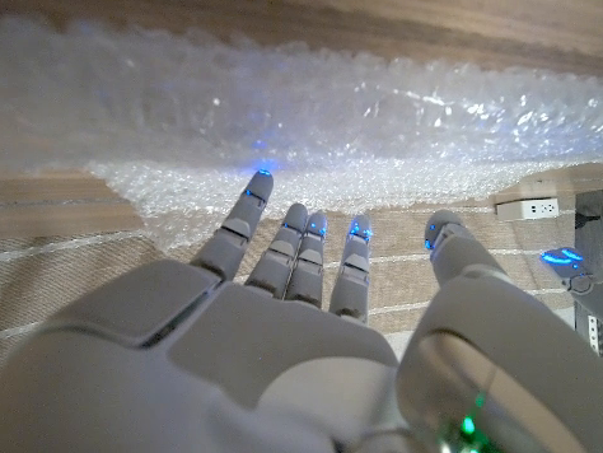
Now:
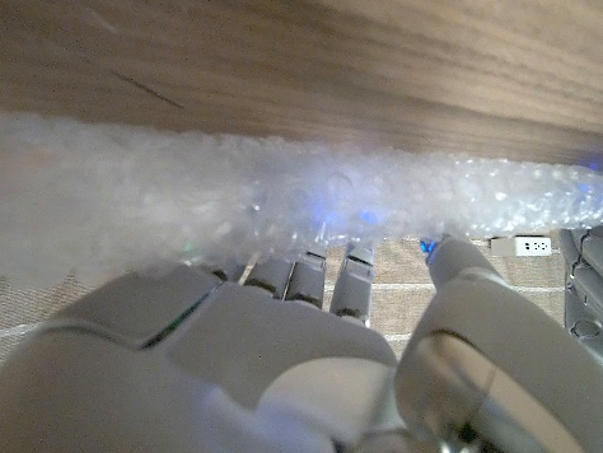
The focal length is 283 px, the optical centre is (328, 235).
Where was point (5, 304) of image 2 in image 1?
[42, 297]
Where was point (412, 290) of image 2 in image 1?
[420, 261]
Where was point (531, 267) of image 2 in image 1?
[539, 230]
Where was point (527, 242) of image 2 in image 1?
[533, 205]
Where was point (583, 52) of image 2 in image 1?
[524, 19]
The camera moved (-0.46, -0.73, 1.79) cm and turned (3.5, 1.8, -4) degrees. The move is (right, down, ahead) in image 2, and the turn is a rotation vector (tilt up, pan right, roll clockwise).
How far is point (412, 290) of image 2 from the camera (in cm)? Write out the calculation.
Match in image 1: (420, 261)
Lens distortion: small
Corrected for the turn = (420, 261) rotated by (-3.5, -1.8, 4) degrees = (408, 284)
Parallax in y = 284 − 290 = -6 px, too small to triangulate
Estimated depth ≈ 67.7 cm
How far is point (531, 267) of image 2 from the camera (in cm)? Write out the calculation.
Match in image 1: (539, 230)
Lens distortion: small
Corrected for the turn = (539, 230) rotated by (-3.5, -1.8, 4) degrees = (525, 261)
Parallax in x = 525 − 531 = -6 px, too small to triangulate
Estimated depth ≈ 82.4 cm
